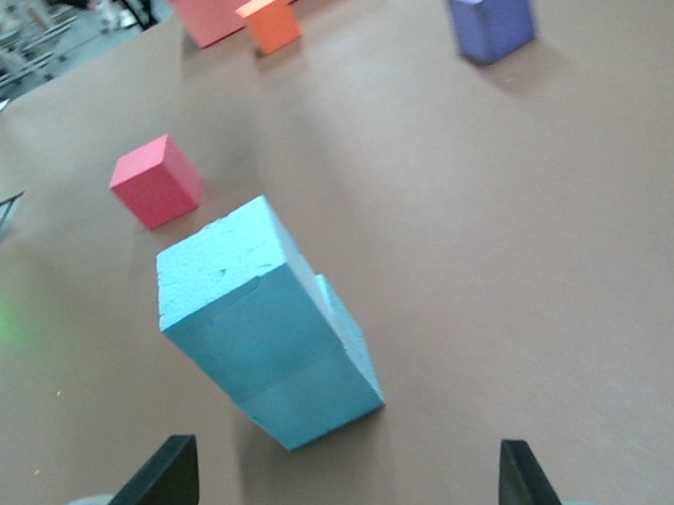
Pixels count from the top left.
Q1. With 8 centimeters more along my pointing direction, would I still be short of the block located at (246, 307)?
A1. no

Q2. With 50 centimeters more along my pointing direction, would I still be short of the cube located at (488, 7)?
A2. no

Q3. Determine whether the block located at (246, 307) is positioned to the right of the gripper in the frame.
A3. no

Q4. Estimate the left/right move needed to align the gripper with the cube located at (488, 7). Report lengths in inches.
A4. right 4.2 inches

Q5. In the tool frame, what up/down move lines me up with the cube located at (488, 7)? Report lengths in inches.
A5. up 10.0 inches

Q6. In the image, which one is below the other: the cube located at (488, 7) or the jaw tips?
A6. the jaw tips

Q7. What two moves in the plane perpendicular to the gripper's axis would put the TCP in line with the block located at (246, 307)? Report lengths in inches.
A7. left 1.9 inches, up 1.3 inches

